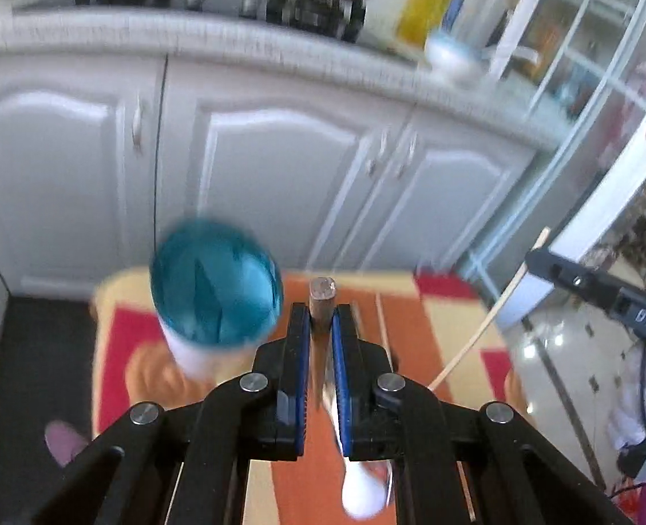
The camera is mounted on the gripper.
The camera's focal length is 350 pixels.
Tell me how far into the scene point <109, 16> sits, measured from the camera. approx. 33.3 centimeters
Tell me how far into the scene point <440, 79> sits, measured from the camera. approx. 59.4 centimeters
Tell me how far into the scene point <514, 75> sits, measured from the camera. approx. 88.6 centimeters
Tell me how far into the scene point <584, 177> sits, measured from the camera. approx. 83.2 centimeters
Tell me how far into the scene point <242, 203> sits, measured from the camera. approx. 67.6 centimeters
